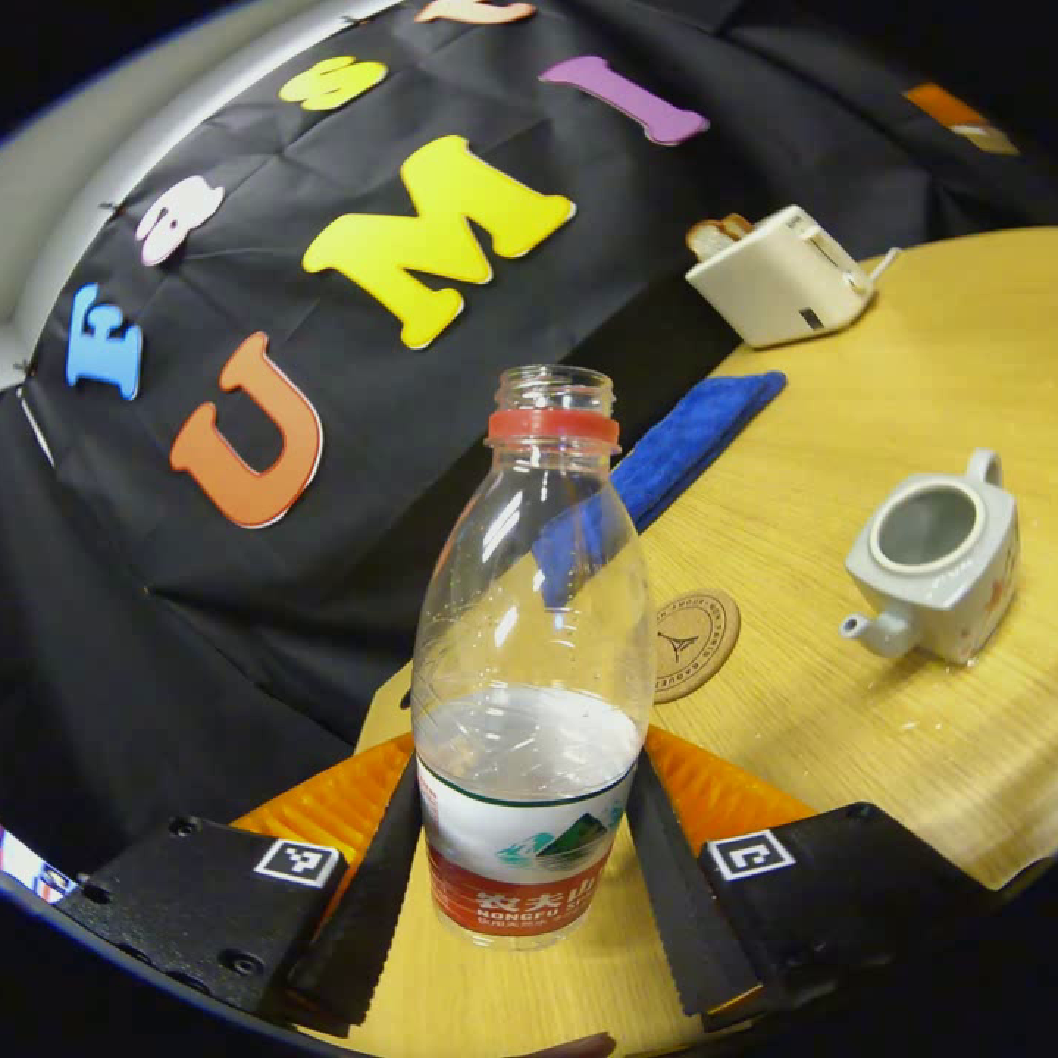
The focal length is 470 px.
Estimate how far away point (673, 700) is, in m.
0.240
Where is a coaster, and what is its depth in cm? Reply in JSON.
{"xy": [698, 619], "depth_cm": 27.3}
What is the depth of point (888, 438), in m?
0.239
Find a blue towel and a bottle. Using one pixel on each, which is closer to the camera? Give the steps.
Blue towel: pixel (725, 401), depth: about 45.0 cm
Bottle: pixel (535, 656), depth: about 9.1 cm
Comparison: 9.1 < 45.0
Closer: bottle
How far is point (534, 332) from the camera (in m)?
0.575
